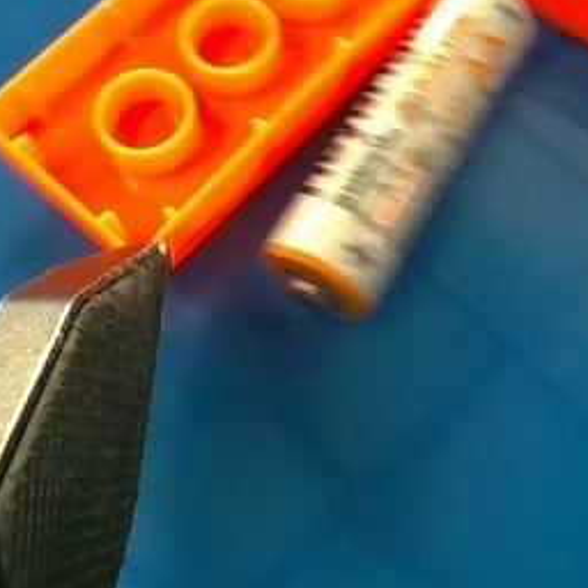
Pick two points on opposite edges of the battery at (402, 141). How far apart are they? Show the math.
Physical size ~ 1.6 cm
Opposite edges: (354, 112), (452, 171)
Size in the image = sqrt((452 - 354)**2 + (171 - 112)**2) = 114 px
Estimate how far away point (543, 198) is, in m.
0.131
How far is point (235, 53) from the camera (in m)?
0.128
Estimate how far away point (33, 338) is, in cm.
7.3
